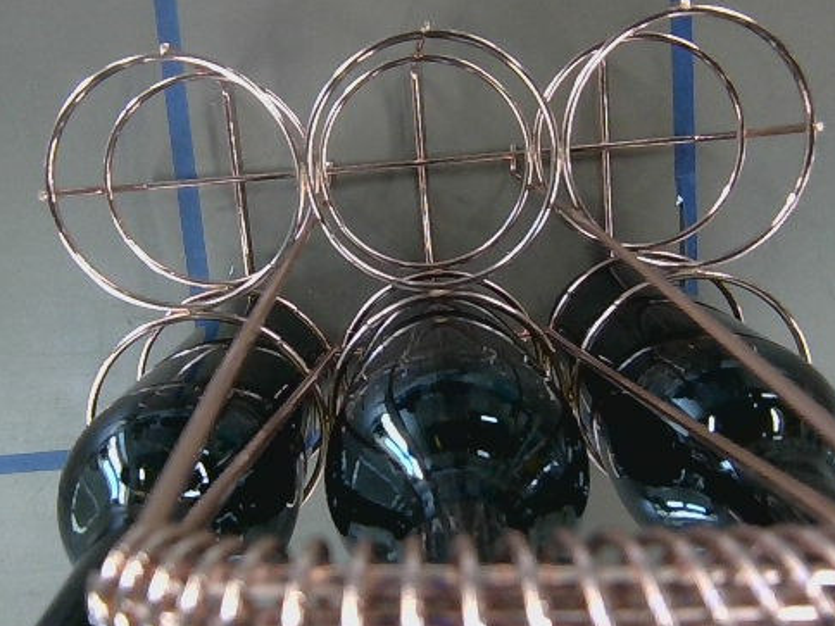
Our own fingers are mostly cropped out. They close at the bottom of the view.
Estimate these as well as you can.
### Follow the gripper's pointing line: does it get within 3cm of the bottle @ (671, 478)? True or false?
False

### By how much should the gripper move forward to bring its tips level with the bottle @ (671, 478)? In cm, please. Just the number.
8.1

